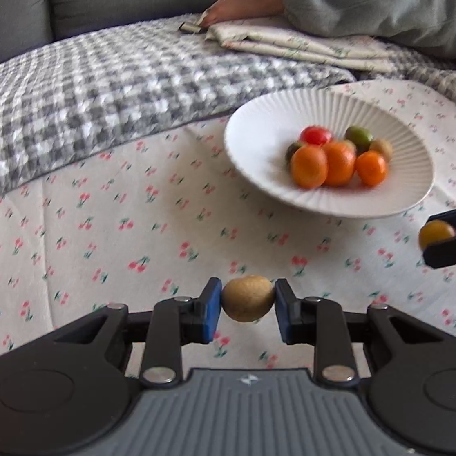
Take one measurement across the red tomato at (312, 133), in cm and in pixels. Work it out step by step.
Physical span ≈ 3.3 cm
Edge pixels: (301, 131), (331, 139)
Span in the image = √((331 − 301)² + (139 − 131)²) = 31 px
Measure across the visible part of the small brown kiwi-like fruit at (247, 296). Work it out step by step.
Physical span ≈ 2.3 cm
Edge pixels: (247, 275), (247, 322)
Span in the image = 322 − 275 = 47 px
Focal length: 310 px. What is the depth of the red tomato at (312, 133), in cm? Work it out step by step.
Depth = focal length × physical span ÷ span in the image = 310 × 3.3 ÷ 31 = 33.0 cm
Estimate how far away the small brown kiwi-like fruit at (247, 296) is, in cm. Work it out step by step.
Depth = focal length × physical span ÷ span in the image = 310 × 2.3 ÷ 47 = 15.2 cm
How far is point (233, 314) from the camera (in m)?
0.142
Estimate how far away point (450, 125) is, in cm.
38.0
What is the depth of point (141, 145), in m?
0.339
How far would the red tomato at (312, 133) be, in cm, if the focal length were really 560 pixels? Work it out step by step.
Depth = focal length × physical span ÷ span in the image = 560 × 3.3 ÷ 31 = 59.6 cm
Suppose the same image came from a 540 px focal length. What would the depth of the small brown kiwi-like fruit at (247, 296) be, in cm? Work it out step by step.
Depth = focal length × physical span ÷ span in the image = 540 × 2.3 ÷ 47 = 26.4 cm
